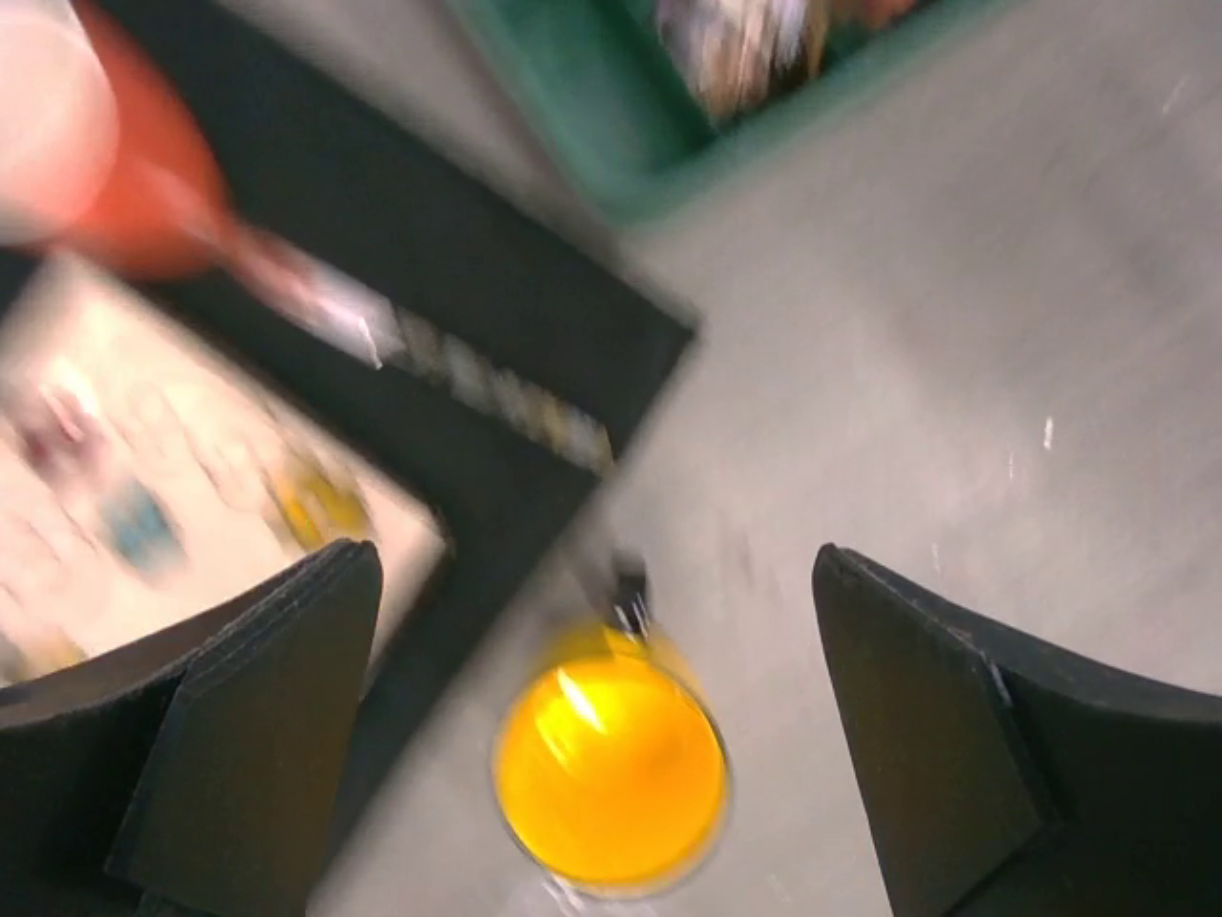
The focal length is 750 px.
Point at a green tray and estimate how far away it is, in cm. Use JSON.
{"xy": [583, 65], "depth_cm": 36.1}
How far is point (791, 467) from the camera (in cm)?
36.8
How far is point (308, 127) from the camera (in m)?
0.362
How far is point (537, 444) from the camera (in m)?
0.359
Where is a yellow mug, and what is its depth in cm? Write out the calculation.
Location: (608, 765)
Edges: (496, 795), (702, 699)
Size in pixels = √((702 - 496)² + (795 - 699)²) = 227 px
Physical size ≈ 8.8 cm
Depth = focal length · physical size / size in pixels = 750 · 8.8 / 227 = 29.1 cm
